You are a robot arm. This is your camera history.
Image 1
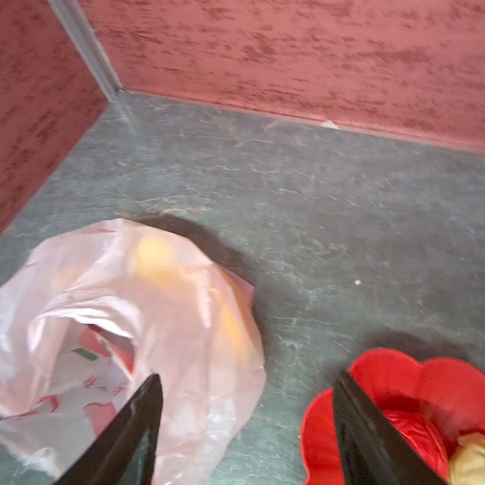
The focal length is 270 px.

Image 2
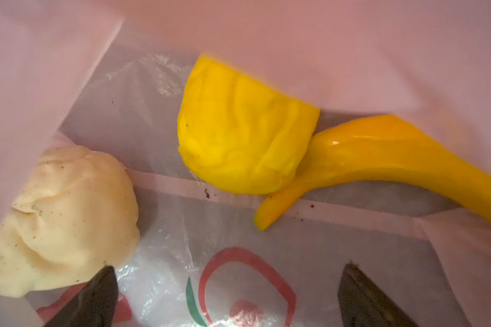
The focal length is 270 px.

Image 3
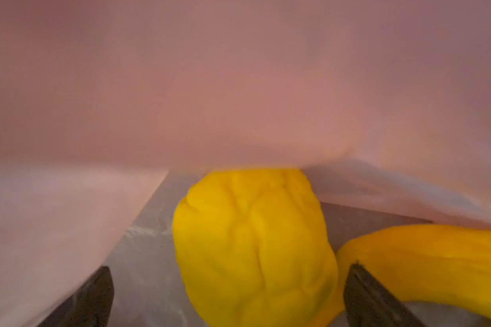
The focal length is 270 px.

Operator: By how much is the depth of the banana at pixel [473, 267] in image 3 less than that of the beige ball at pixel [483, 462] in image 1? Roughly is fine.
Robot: 6 inches
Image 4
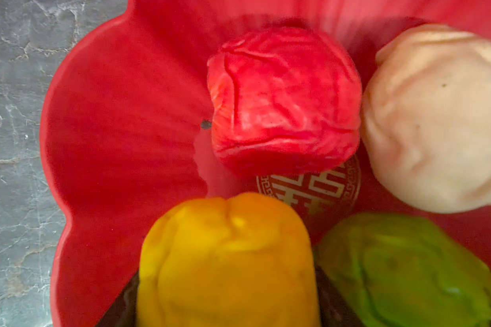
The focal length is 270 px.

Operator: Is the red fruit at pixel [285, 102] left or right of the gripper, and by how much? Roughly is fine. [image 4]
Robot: 1 inch to the right
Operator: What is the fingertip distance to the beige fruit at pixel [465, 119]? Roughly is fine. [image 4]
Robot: around 4 inches
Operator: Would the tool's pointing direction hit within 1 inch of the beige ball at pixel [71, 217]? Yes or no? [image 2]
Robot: no
